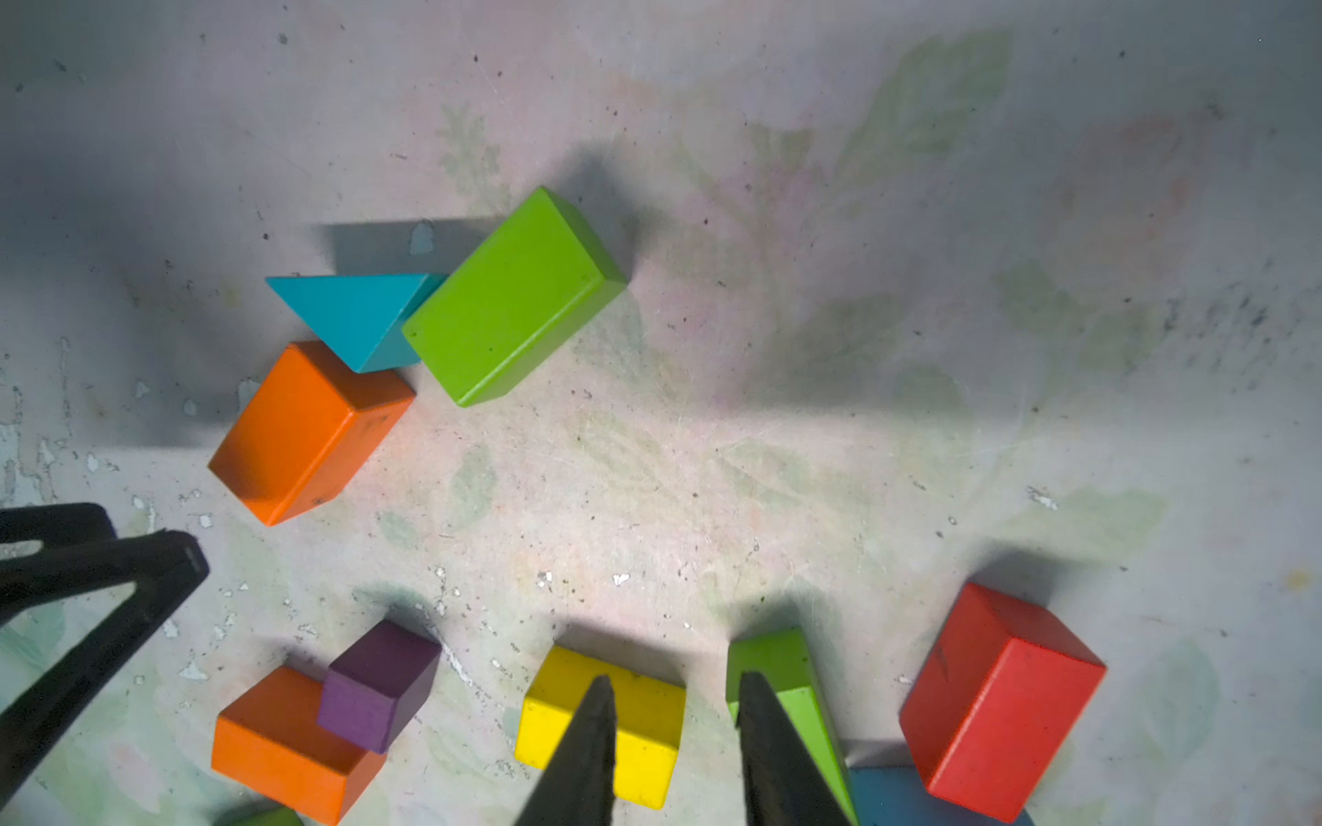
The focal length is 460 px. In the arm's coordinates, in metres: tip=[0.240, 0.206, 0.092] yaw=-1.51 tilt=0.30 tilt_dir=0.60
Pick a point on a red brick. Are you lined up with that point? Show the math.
Red brick: at (1002, 701)
Going straight down, the gripper lands at: (700, 520)
Gap right in the picture: about 0.096 m
Gap up in the picture: about -0.038 m
Picture right, in the arm's axes = (cos(yaw), sin(yaw)) = (cos(-1.51), sin(-1.51)) = (0.061, -0.998)
Picture up, in the arm's axes = (-sin(yaw), cos(yaw)) = (0.998, 0.061)
Move = gap right * picture right + gap up * picture up = 0.096 * (0.061, -0.998) + (-0.038) * (0.998, 0.061) = (-0.032, -0.098) m
New position = tip + move = (0.240, 0.206) + (-0.032, -0.098) = (0.208, 0.108) m
Length of the move = sqrt((-0.032)^2 + (-0.098)^2) = 0.103 m
Lined up (within 0.02 m)? 0.103 >= 0.02, so no
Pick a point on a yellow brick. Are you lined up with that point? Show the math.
Yellow brick: at (644, 715)
Going straight down, the gripper lands at: (700, 520)
Gap right in the picture: about -0.018 m
Gap up in the picture: about -0.066 m
Picture right, in the arm's axes = (cos(yaw), sin(yaw)) = (cos(-1.51), sin(-1.51)) = (0.061, -0.998)
Picture up, in the arm's axes = (-sin(yaw), cos(yaw)) = (0.998, 0.061)
Move = gap right * picture right + gap up * picture up = -0.018 * (0.061, -0.998) + (-0.066) * (0.998, 0.061) = (-0.067, 0.014) m
New position = tip + move = (0.240, 0.206) + (-0.067, 0.014) = (0.173, 0.220) m
Length of the move = sqrt((-0.067)^2 + 0.014^2) = 0.068 m
Lined up (within 0.02 m)? 0.068 >= 0.02, so no
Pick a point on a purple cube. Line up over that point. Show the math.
Purple cube: at (380, 679)
Going straight down, the gripper lands at: (700, 520)
Gap right in the picture: about -0.121 m
Gap up in the picture: about -0.060 m
Picture right, in the arm's axes = (cos(yaw), sin(yaw)) = (cos(-1.51), sin(-1.51)) = (0.061, -0.998)
Picture up, in the arm's axes = (-sin(yaw), cos(yaw)) = (0.998, 0.061)
Move = gap right * picture right + gap up * picture up = -0.121 * (0.061, -0.998) + (-0.060) * (0.998, 0.061) = (-0.067, 0.117) m
New position = tip + move = (0.240, 0.206) + (-0.067, 0.117) = (0.173, 0.323) m
Length of the move = sqrt((-0.067)^2 + 0.117^2) = 0.135 m
Lined up before the move (within 0.02 m)? 0.135 >= 0.02, so no
